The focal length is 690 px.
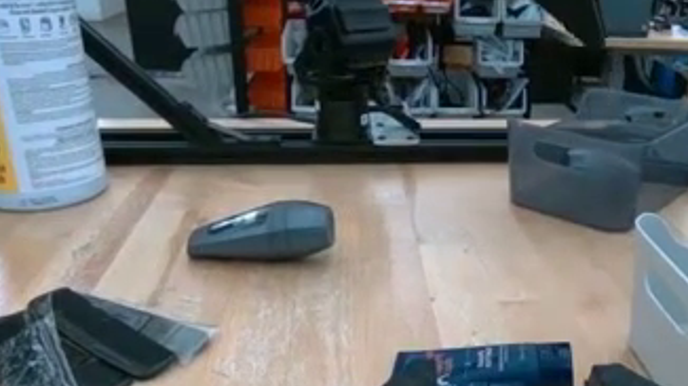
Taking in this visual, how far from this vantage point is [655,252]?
351 millimetres

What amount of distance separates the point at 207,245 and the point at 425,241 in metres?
0.171

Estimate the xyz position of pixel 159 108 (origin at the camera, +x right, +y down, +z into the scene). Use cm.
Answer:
(-18.4, -8.3, 74.2)

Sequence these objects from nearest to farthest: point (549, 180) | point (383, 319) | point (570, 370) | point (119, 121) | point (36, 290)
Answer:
point (570, 370) < point (383, 319) < point (36, 290) < point (549, 180) < point (119, 121)

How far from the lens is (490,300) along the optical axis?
1.530 ft

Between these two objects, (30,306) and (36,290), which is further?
(36,290)

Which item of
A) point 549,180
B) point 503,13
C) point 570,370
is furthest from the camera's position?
point 503,13

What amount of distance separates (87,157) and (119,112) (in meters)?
0.214

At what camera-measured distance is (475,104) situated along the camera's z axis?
2.407 m

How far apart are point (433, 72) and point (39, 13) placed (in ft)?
6.309

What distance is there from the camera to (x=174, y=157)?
759 millimetres

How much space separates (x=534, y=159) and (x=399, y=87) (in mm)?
1825

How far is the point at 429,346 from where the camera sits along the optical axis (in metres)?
0.414

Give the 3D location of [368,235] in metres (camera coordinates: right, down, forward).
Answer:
(0.022, 0.036, 0.579)

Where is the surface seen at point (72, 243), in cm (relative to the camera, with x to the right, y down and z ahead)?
(-21.2, 4.2, 57.4)

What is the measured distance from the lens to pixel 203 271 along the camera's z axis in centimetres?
52.3

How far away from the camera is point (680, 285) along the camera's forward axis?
0.321 meters

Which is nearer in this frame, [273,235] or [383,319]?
[383,319]

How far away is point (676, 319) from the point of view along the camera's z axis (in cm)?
34.5

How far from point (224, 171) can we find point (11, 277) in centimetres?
26.0

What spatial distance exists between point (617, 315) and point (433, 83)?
203.9cm

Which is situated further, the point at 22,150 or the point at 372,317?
the point at 22,150

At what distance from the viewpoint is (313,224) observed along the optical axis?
524 millimetres
